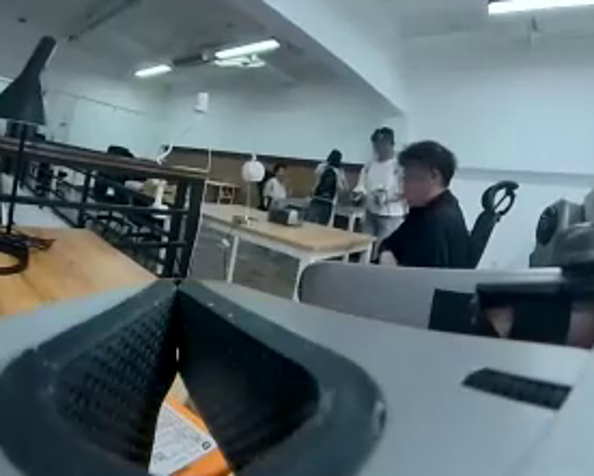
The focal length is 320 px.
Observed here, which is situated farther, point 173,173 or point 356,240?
point 356,240

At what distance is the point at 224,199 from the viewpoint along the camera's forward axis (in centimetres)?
585.9

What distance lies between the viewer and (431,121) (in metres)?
4.314

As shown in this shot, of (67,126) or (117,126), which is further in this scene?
(117,126)

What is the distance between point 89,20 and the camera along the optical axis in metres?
3.631

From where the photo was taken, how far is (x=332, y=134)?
497.3 centimetres

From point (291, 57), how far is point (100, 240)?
179.23 inches

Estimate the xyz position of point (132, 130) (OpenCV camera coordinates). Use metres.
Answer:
(-3.422, -2.179, 6.029)

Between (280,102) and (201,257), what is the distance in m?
3.198

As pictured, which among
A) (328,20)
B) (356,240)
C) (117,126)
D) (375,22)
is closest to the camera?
(356,240)

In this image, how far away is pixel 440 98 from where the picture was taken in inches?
166.35

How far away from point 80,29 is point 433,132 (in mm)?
5717

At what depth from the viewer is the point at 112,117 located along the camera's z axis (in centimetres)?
556.5

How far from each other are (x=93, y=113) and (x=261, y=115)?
11.136 ft

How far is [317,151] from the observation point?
5083 mm

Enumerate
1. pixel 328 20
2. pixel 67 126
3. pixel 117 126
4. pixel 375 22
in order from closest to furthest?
pixel 328 20 → pixel 375 22 → pixel 67 126 → pixel 117 126

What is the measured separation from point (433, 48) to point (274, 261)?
356.3 centimetres

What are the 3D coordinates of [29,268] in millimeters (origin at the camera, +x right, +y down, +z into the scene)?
(-499, 98, 511)

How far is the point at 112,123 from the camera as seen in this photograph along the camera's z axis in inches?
221.11

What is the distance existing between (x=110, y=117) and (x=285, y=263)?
4.652 m

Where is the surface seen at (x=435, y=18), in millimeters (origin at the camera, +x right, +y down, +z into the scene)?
(1981, -2556, 3670)

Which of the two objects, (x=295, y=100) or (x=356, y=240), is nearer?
(x=356, y=240)

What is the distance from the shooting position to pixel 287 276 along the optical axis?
360.0 cm
